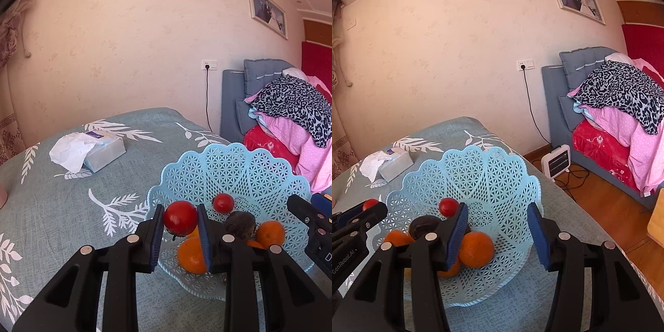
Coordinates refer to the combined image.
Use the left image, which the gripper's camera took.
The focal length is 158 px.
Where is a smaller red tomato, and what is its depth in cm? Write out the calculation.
Location: (223, 203)
Opposite edges: (223, 193), (223, 214)
Span in pixels = 214 - 193 = 21 px
Actual span ~ 2.8 cm
Depth = focal length * actual span / span in pixels = 158 * 2.8 / 21 = 21.1 cm
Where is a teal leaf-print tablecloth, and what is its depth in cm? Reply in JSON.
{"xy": [54, 209], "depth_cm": 20.6}
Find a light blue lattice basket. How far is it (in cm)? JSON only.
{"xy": [246, 173], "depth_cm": 23.2}
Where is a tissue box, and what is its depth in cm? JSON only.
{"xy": [100, 150], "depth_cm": 27.8}
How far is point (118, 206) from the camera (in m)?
0.223
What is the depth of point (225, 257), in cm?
6.6
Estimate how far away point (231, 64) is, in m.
1.231
